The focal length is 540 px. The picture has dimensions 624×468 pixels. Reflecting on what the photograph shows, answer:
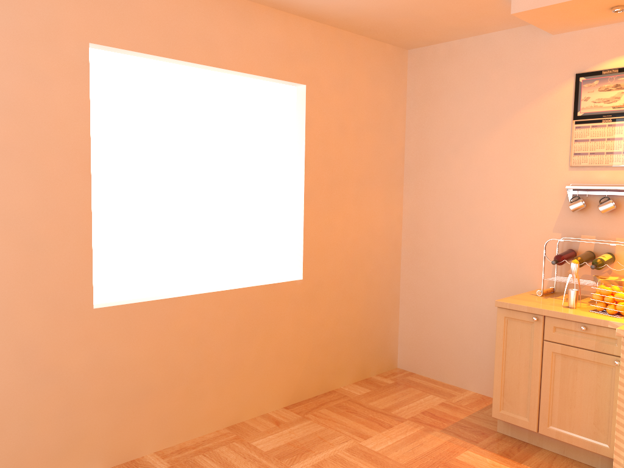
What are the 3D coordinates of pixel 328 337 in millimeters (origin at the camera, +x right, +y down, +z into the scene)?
(122, 779, 4076)

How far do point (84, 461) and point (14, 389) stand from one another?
576mm

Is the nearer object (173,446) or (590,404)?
(590,404)

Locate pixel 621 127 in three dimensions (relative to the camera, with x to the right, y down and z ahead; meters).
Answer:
(1.92, -0.66, 3.34)

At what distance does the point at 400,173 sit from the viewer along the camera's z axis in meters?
4.53

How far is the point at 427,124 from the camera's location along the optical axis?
437cm

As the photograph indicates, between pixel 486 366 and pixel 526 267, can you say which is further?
pixel 486 366

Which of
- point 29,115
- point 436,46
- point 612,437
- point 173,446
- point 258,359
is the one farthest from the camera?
point 436,46

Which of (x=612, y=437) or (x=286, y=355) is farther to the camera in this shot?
(x=286, y=355)

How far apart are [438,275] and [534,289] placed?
2.59 ft

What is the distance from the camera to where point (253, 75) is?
344 centimetres

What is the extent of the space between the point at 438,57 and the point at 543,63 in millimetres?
862

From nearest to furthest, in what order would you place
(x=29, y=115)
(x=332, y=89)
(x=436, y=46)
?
(x=29, y=115) < (x=332, y=89) < (x=436, y=46)

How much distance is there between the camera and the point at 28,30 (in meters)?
2.52

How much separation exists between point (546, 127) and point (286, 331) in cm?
227

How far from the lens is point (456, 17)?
3.62 metres

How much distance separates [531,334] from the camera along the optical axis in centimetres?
322

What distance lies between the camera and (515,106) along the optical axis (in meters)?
3.83

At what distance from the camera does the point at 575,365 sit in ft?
9.98

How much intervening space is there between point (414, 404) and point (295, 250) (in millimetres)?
1409

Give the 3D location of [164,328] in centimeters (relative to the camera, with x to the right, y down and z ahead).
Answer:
(-85, 54, 312)

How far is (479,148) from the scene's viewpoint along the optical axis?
4047 millimetres

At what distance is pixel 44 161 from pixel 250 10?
158 cm
